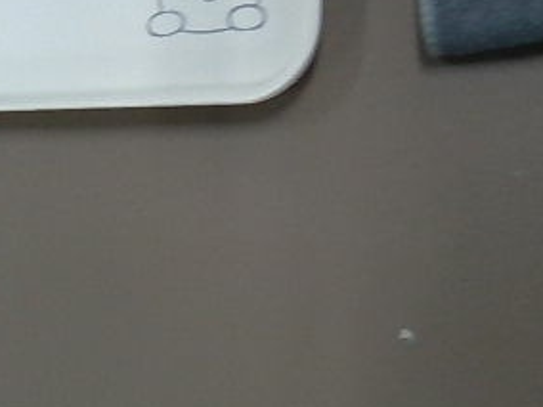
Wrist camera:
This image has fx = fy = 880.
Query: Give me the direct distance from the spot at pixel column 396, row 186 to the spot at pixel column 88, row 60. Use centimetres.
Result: The distance is about 16.6 cm.
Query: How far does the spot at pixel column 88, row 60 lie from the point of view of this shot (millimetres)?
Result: That's 434 mm.
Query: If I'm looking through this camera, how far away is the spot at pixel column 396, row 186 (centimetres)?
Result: The spot at pixel column 396, row 186 sits about 37.5 cm away.
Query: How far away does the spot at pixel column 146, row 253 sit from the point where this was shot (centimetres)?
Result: 41.4 cm.
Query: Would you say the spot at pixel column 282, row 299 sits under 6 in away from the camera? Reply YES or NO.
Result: NO
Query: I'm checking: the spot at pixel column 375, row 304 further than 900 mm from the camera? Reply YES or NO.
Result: NO
